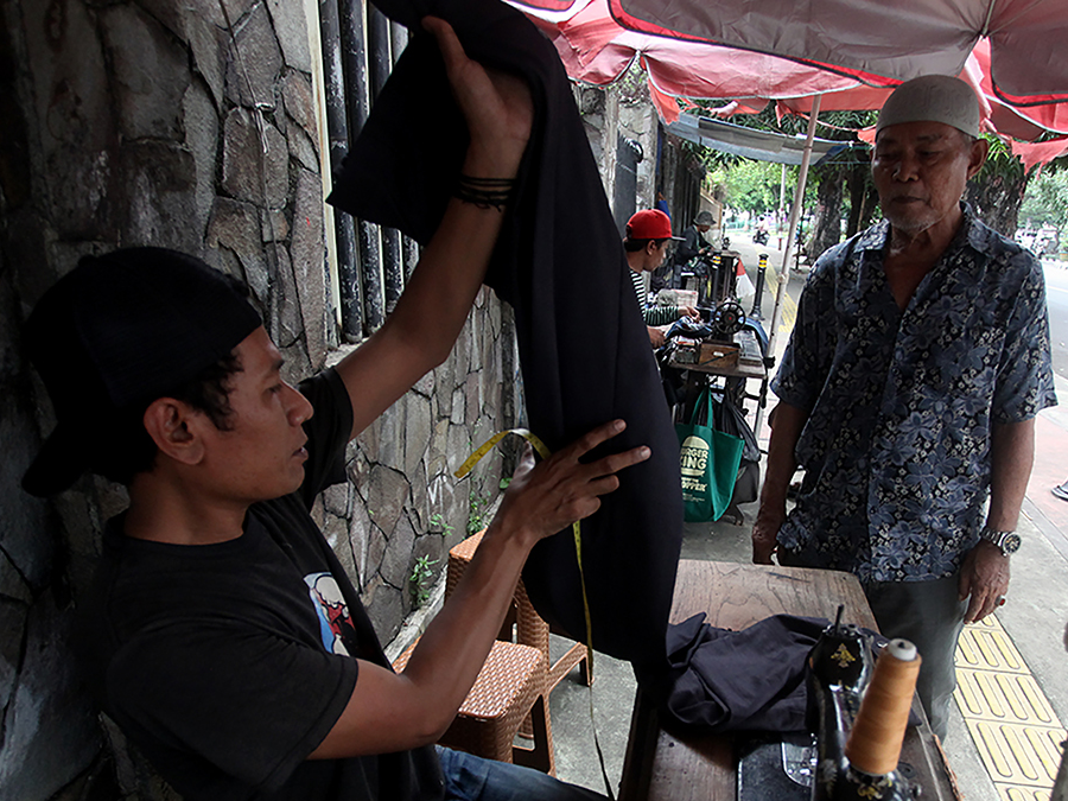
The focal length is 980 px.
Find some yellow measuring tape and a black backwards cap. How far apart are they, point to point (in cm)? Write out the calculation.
Yellow measuring tape: at (576, 531), depth: about 107.0 cm
Black backwards cap: at (124, 344), depth: about 85.1 cm
Gap across the image: about 41.8 cm
Depth gap = 107.0 - 85.1 = 21.9 cm
Straight-line distance = sqrt(gap across the image^2 + depth gap^2) = sqrt(41.8^2 + 21.9^2) = 47.2 cm
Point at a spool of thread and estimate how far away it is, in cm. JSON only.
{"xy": [885, 711], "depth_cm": 83.1}
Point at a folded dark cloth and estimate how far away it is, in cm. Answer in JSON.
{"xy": [741, 674], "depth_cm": 121.3}
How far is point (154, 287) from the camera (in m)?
0.877
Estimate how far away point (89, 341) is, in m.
0.842
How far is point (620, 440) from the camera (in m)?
1.029
